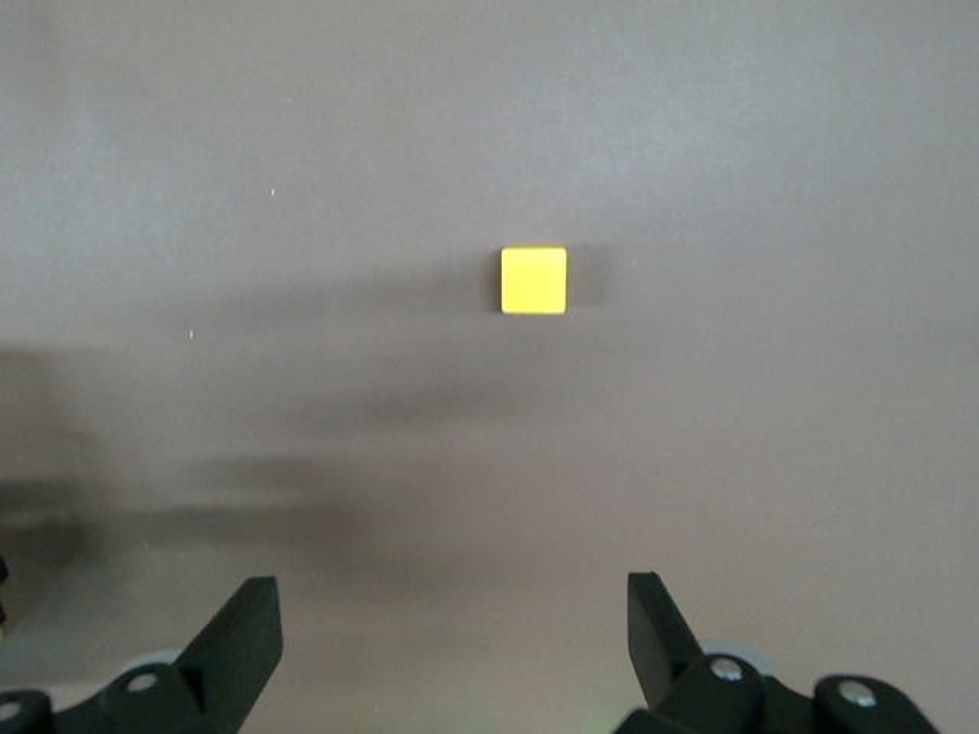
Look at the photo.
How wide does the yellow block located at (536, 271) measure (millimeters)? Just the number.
51
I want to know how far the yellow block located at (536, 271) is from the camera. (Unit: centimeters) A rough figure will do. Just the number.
47
